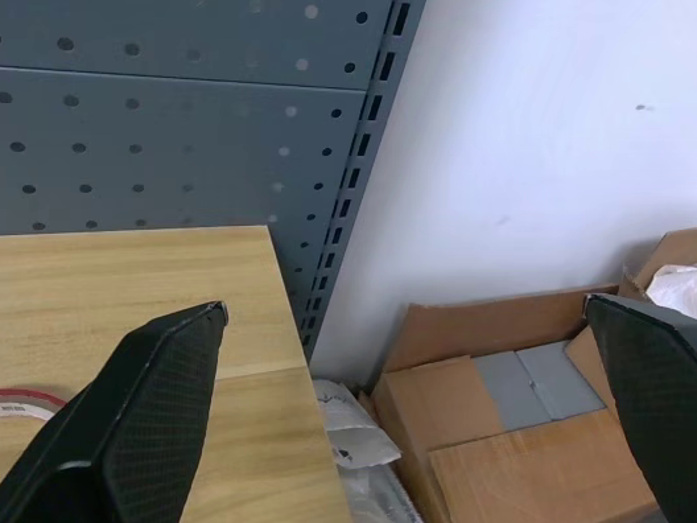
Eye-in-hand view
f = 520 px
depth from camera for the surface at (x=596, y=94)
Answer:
50.1 centimeters
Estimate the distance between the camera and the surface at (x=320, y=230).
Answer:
37.2 centimeters
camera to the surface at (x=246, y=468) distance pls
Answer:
22.6 centimeters
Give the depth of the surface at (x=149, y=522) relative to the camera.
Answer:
6.8 centimeters
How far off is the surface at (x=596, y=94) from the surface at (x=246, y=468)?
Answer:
47.1 centimeters
